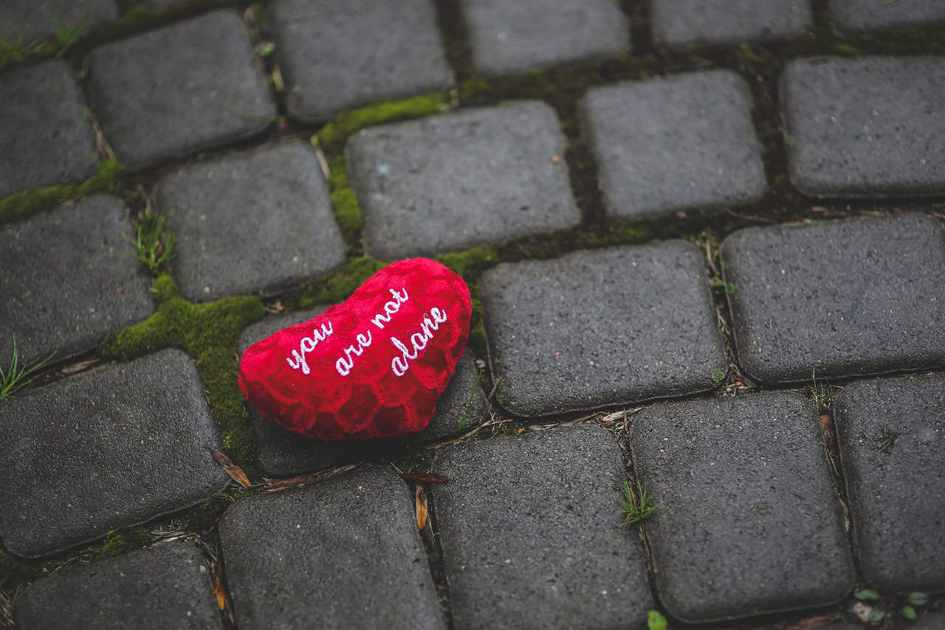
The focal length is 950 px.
Prompt: Looking at this photo, what's the depth of the small weed sprout @ (152, 241)? Roughly is fine.
Response: Roughly 48 cm

Prompt: Give me the depth of the spot at (525, 157). Roughly is fine.
Response: Roughly 50 cm

Prompt: Not the pixel distance, the real one: how far is the dark paving brick @ (330, 454) from the small weed sprout @ (152, 241)? Roughly is fine.
Response: Roughly 15 cm

Prompt: The dark paving brick @ (330, 454) — depth? Roughly is fine.
Response: Roughly 43 cm

Prompt: Along the viewing direction, how far away is the plush heart @ (366, 357)? Roughly is fine.
Response: Roughly 42 cm

Prompt: Which has the lower depth value, the spot at (200, 413) or the spot at (878, 24)?
Response: The spot at (200, 413)

